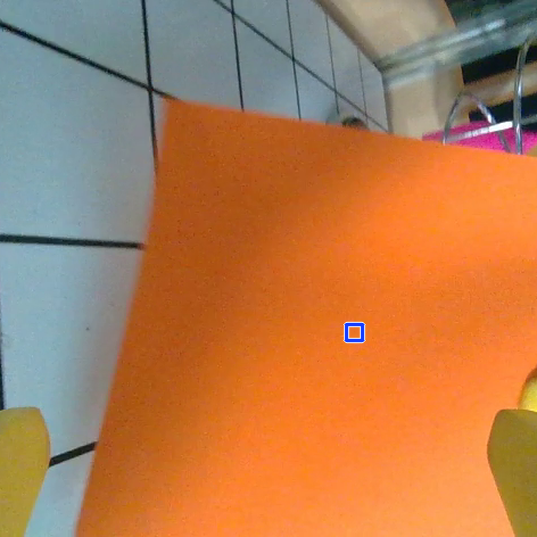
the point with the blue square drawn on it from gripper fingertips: 110 mm.
